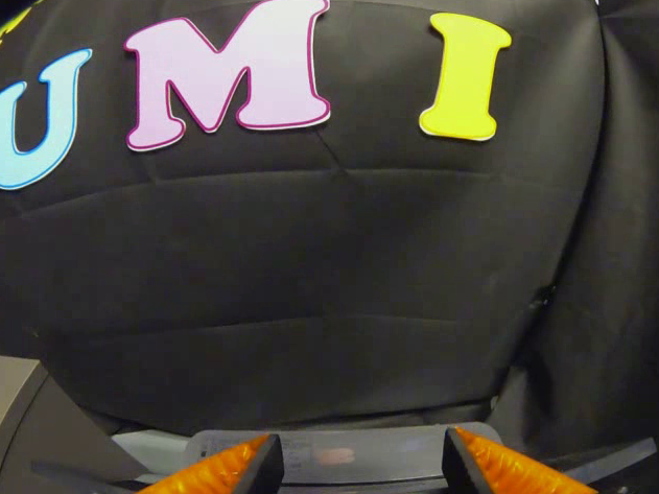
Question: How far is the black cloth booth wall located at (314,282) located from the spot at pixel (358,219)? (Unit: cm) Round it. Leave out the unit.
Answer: 16

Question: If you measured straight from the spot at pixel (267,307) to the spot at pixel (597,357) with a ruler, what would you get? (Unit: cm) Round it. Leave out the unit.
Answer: 75

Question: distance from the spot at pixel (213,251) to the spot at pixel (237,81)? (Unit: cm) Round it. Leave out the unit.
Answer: 34

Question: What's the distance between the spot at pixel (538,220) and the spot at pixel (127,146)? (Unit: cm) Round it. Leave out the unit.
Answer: 78

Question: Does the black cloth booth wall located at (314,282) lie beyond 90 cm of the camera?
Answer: no

